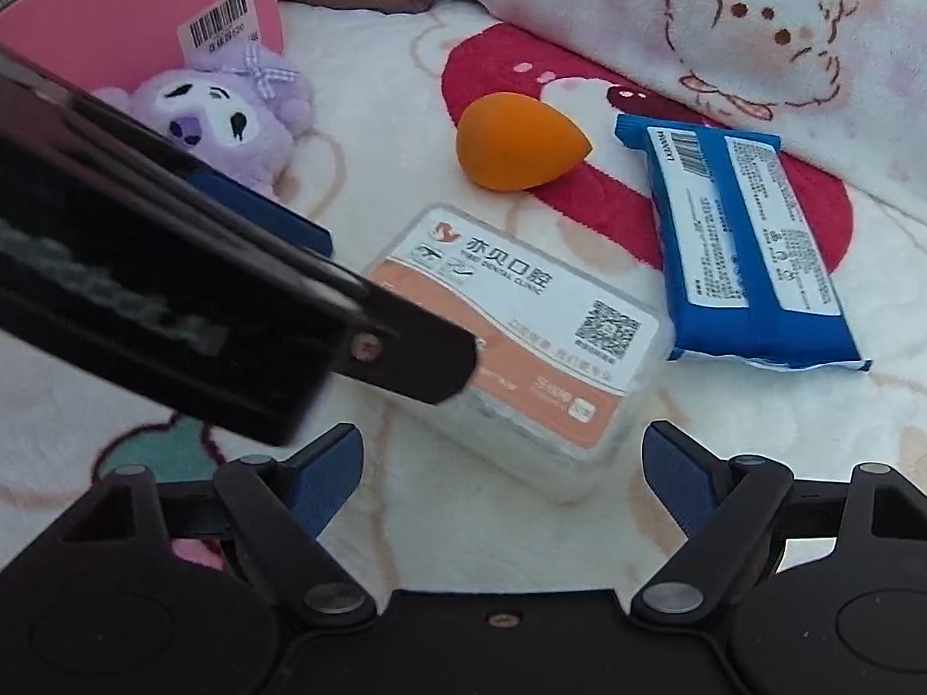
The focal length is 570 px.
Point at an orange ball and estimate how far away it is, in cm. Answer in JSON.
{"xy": [514, 144], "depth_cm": 21.0}
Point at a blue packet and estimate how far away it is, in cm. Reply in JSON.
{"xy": [748, 282], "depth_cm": 18.9}
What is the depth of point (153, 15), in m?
0.188
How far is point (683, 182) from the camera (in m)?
0.209
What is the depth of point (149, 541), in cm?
6.2
